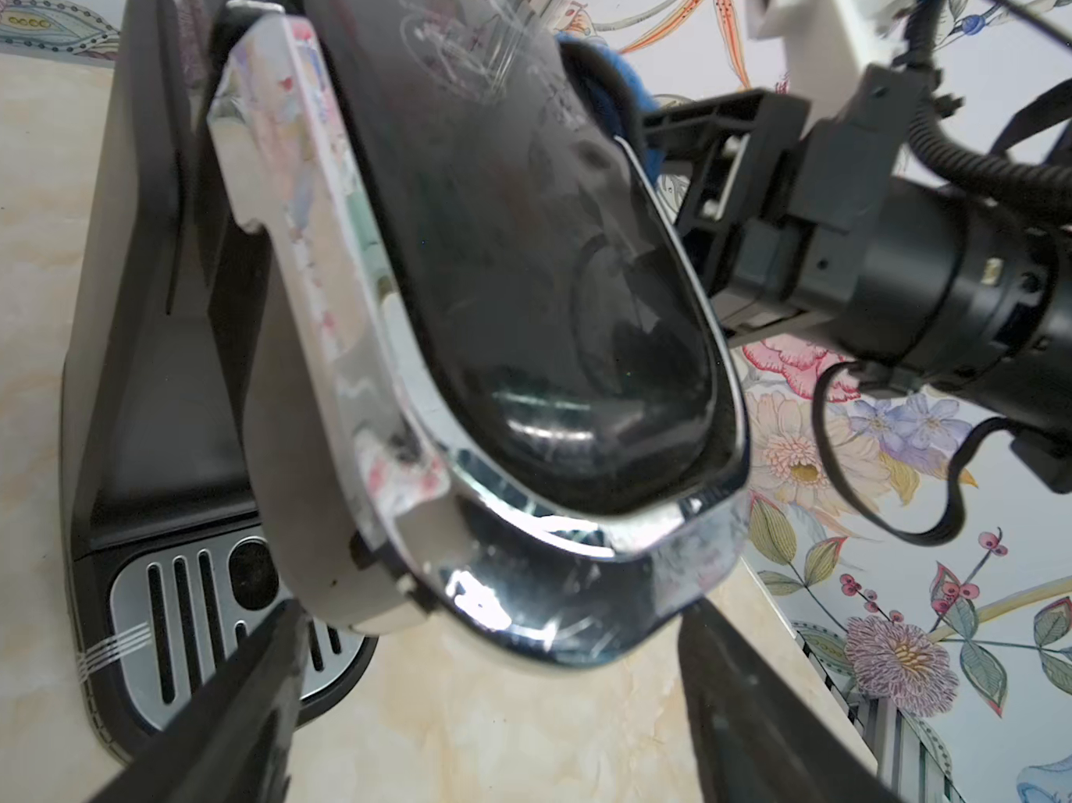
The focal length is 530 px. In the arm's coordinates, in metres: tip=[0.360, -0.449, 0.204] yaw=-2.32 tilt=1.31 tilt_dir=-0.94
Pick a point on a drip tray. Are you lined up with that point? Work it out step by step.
Drip tray: at (194, 595)
Spot straight below the gripper: (221, 767)
Error right in the picture: about -0.033 m
Error up in the picture: about 0.049 m
Picture right, in the arm's axes = (cos(yaw), sin(yaw)) = (cos(-2.32), sin(-2.32)) = (-0.681, -0.732)
Picture up, in the arm's axes = (-sin(yaw), cos(yaw)) = (0.732, -0.681)
Move = error right * picture right + error up * picture up = -0.033 * (-0.681, -0.732) + 0.049 * (0.732, -0.681) = (0.058, -0.009) m
Goal = tip + move = (0.360, -0.449) + (0.058, -0.009) = (0.418, -0.458) m
Length of the move = sqrt(0.058^2 + (-0.009)^2) = 0.059 m
Lined up (within 0.02 m)? 0.059 >= 0.02, so no
